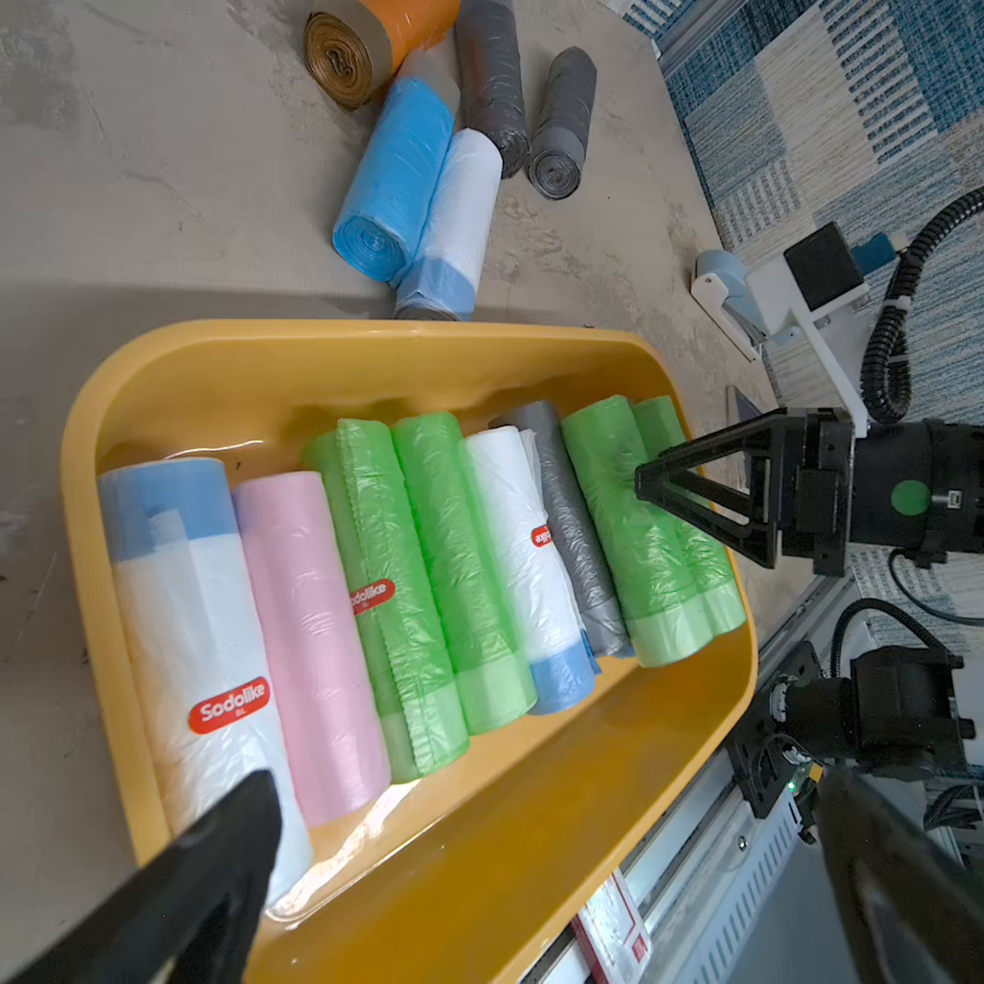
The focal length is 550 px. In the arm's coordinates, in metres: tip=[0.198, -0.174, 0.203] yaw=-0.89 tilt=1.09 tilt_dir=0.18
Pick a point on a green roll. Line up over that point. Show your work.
Green roll: pixel (489, 658)
Where the gripper would land: (237, 761)
Gap right in the picture ≈ 0.090 m
Gap up in the picture ≈ 0.041 m
Picture right, in the arm's axes = (cos(yaw), sin(yaw)) = (cos(-0.89), sin(-0.89)) = (0.629, -0.777)
Picture up, in the arm's axes = (-sin(yaw), cos(yaw)) = (0.777, 0.629)
Move = gap right · picture right + gap up · picture up = 0.090 · (0.629, -0.777) + 0.041 · (0.777, 0.629) = (0.088, -0.044) m
New position = tip + move = (0.198, -0.174) + (0.088, -0.044) = (0.286, -0.218) m
Distance to move = √(0.088² + (-0.044)²) = 0.098 m
Lined up to begin with (within 0.02 m)? 0.098 ≥ 0.02, so no
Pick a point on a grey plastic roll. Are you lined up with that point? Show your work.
Grey plastic roll: pixel (538, 418)
Where the gripper would land: (237, 761)
Gap right in the picture ≈ 0.117 m
Gap up in the picture ≈ 0.174 m
Picture right, in the arm's axes = (cos(yaw), sin(yaw)) = (cos(-0.89), sin(-0.89)) = (0.629, -0.777)
Picture up, in the arm's axes = (-sin(yaw), cos(yaw)) = (0.777, 0.629)
Move = gap right · picture right + gap up · picture up = 0.117 · (0.629, -0.777) + 0.174 · (0.777, 0.629) = (0.209, 0.019) m
New position = tip + move = (0.198, -0.174) + (0.209, 0.019) = (0.407, -0.155) m
Distance to move = √(0.209² + 0.019²) = 0.210 m
Lined up (within 0.02 m)? 0.210 ≥ 0.02, so no
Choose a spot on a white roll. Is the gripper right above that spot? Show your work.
White roll: pixel (439, 284)
Where the gripper would land: (237, 761)
Gap right in the picture ≈ 0.044 m
Gap up in the picture ≈ 0.229 m
Picture right, in the arm's axes = (cos(yaw), sin(yaw)) = (cos(-0.89), sin(-0.89)) = (0.629, -0.777)
Picture up, in the arm's axes = (-sin(yaw), cos(yaw)) = (0.777, 0.629)
Move = gap right · picture right + gap up · picture up = 0.044 · (0.629, -0.777) + 0.229 · (0.777, 0.629) = (0.206, 0.110) m
New position = tip + move = (0.198, -0.174) + (0.206, 0.110) = (0.404, -0.064) m
Distance to move = √(0.206² + 0.110²) = 0.234 m
Lined up (within 0.02 m)? 0.234 ≥ 0.02, so no
